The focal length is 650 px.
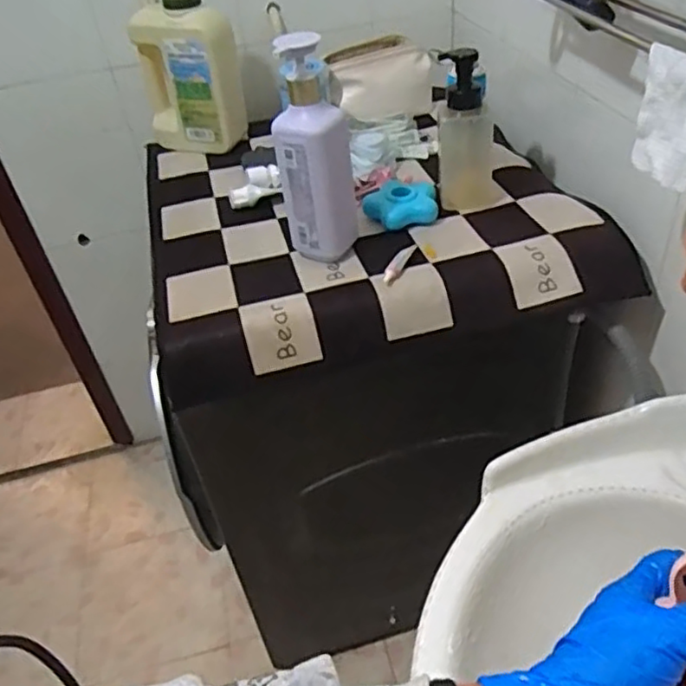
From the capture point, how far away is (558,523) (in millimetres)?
618

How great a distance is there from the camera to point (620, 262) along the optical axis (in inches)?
31.55

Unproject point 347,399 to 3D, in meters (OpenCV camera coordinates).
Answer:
(0.007, 0.077, 0.888)

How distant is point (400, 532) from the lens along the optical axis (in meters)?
1.034

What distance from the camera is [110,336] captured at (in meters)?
1.523

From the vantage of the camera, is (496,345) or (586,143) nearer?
(496,345)

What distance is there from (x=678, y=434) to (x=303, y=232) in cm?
46.9

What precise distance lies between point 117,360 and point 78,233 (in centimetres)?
34.7

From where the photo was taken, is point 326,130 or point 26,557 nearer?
point 326,130

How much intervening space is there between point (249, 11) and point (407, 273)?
0.660 m

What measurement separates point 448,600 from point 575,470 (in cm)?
18.0

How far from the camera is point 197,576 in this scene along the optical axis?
1.421m

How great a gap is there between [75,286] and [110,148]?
0.316 meters

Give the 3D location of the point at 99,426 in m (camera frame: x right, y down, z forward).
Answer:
(-0.642, 0.220, 1.742)

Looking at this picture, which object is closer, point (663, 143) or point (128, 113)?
point (663, 143)

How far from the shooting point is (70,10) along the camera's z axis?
1052 millimetres

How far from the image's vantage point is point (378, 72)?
1061 millimetres

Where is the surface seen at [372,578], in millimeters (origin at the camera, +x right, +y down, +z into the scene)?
(49, 382, 1070)

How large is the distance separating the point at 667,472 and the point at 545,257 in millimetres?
287

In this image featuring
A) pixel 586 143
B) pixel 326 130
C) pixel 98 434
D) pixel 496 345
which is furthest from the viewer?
pixel 98 434

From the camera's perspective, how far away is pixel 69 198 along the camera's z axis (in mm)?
1277

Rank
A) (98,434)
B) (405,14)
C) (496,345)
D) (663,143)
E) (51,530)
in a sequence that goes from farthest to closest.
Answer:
(98,434) > (51,530) > (405,14) > (496,345) > (663,143)

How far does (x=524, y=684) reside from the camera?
298 millimetres
